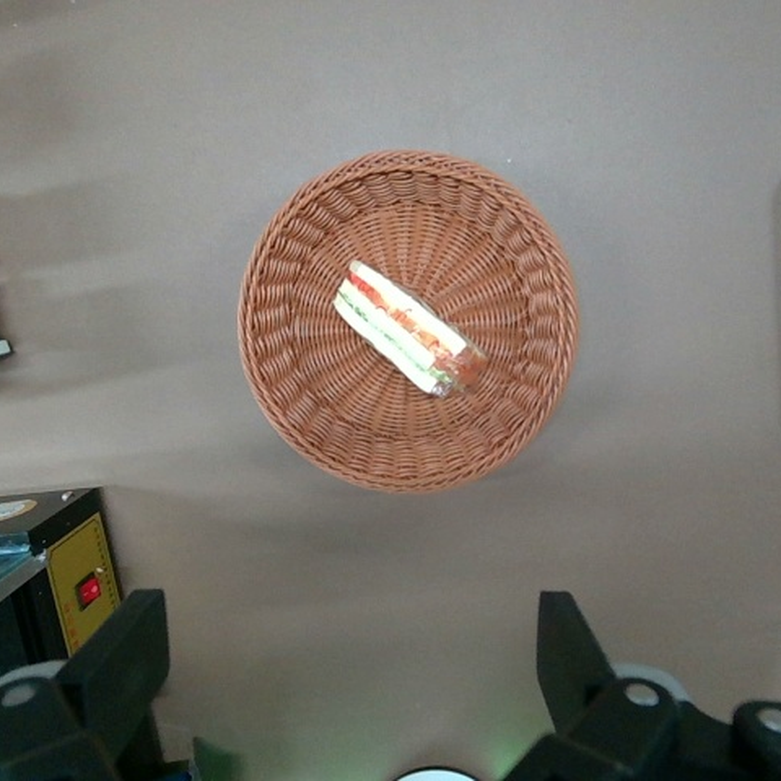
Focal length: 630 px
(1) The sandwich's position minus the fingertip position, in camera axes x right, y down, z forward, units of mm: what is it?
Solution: (12, -106, 337)
